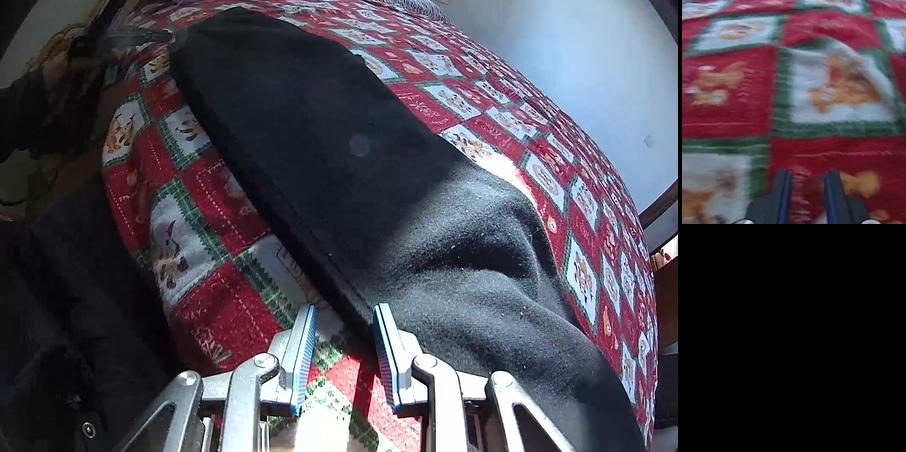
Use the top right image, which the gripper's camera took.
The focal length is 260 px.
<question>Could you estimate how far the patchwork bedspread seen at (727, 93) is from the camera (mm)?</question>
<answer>Somewhere near 183 millimeters.</answer>
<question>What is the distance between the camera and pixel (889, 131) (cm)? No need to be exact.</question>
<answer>Estimated at 15 centimeters.</answer>
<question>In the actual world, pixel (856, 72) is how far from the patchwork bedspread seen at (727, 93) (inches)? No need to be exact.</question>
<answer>That's roughly 4 inches.</answer>
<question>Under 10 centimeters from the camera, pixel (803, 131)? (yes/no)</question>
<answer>no</answer>
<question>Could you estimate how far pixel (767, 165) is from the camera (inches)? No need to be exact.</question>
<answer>I'd say 6 inches.</answer>
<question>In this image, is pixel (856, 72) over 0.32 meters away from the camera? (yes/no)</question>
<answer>no</answer>
